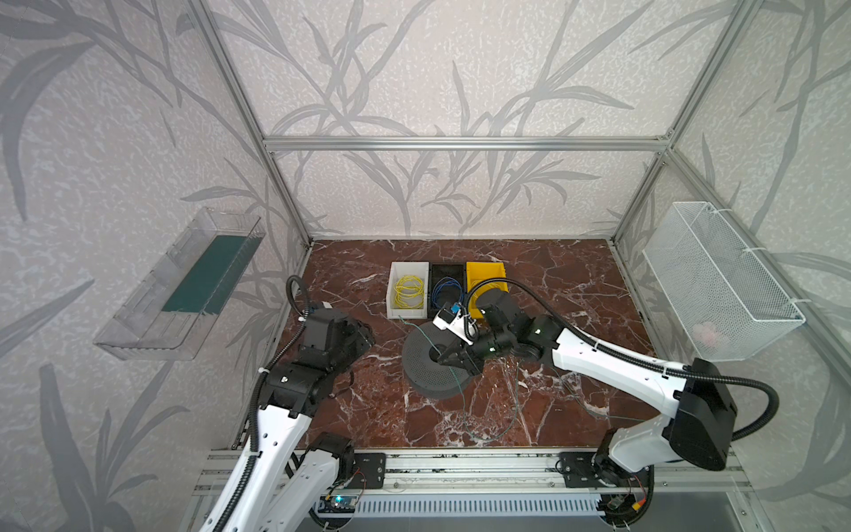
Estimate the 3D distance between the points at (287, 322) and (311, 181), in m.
0.465
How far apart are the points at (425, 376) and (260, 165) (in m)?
0.791
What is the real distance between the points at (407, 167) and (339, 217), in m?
0.340
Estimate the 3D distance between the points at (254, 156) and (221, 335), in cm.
51.4
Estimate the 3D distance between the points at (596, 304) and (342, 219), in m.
0.936
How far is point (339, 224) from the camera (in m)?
1.227
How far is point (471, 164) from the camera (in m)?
1.047
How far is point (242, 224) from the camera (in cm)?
89.4
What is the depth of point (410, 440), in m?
0.801
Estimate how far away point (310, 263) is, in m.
1.171
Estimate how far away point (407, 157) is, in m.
1.024
